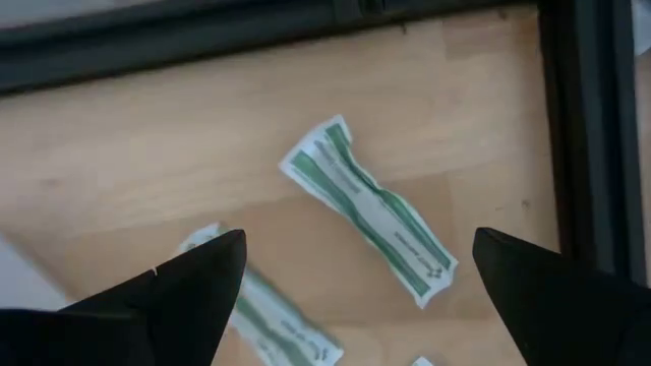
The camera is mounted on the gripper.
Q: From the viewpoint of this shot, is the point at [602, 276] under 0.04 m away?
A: no
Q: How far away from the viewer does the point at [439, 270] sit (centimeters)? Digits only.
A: 14.5
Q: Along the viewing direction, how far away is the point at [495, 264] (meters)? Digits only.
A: 0.094
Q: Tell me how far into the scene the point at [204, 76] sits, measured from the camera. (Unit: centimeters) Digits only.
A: 14.3
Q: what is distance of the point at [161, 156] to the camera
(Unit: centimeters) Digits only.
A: 14.7
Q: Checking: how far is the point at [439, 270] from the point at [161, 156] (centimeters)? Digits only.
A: 13.4
